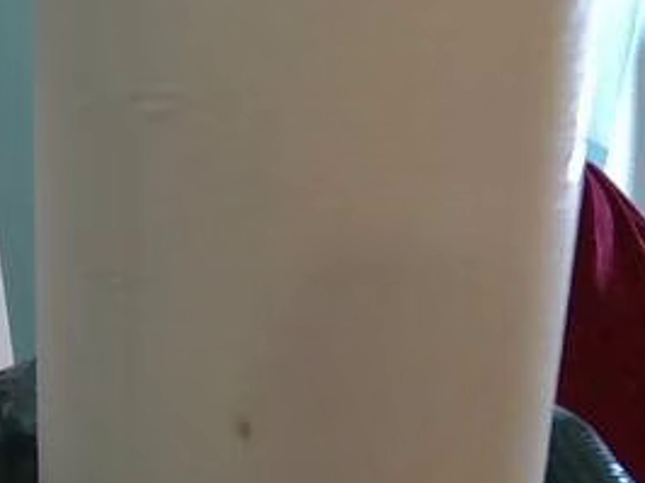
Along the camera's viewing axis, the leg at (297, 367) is 5 centimetres out.
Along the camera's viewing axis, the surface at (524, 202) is 6 centimetres out.
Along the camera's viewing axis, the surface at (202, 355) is 5 centimetres out.
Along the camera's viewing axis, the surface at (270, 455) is 5 centimetres out.
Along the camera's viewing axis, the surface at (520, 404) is 6 centimetres out.
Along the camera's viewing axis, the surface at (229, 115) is 5 centimetres out.
